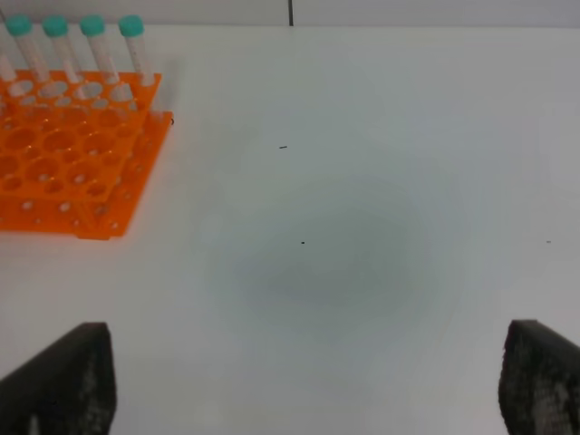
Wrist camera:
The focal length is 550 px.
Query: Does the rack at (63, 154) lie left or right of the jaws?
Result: Left.
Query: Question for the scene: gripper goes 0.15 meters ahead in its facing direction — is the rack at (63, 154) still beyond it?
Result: Yes.
